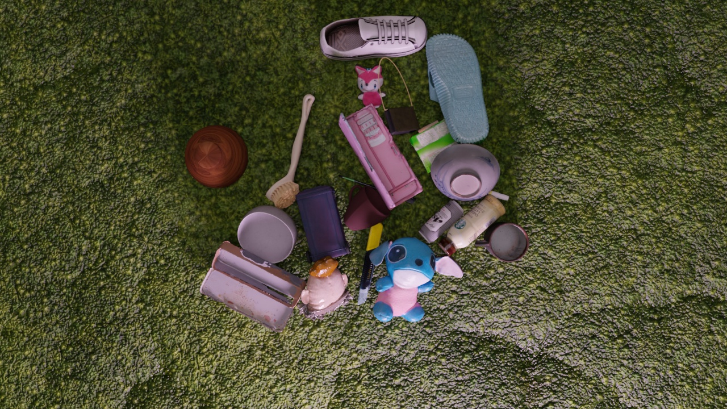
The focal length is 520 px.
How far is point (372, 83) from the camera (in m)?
1.156
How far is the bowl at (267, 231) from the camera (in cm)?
118.1
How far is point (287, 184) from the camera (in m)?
1.159
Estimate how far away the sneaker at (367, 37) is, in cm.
115.2
